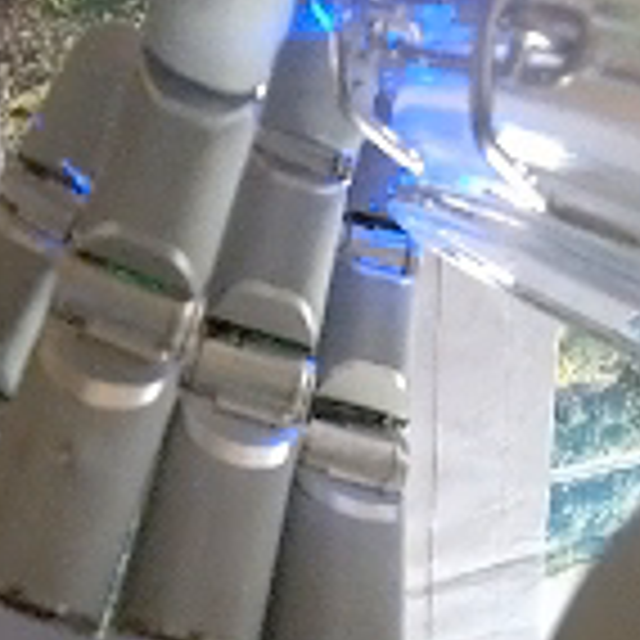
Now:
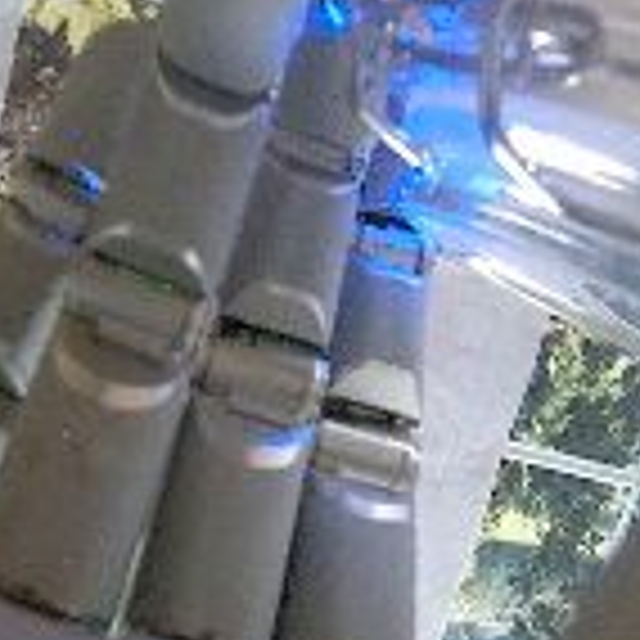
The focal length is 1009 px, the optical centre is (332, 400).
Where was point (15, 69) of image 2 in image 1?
out of view
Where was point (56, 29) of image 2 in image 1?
out of view
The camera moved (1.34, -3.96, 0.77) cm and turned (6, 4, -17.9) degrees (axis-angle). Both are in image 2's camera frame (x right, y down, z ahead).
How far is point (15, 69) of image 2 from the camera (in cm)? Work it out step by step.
In image 1: out of view, so can't triangulate
Depth ~ 54.3 cm
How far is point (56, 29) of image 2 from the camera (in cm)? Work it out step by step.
In image 1: out of view, so can't triangulate
Depth ~ 54.3 cm
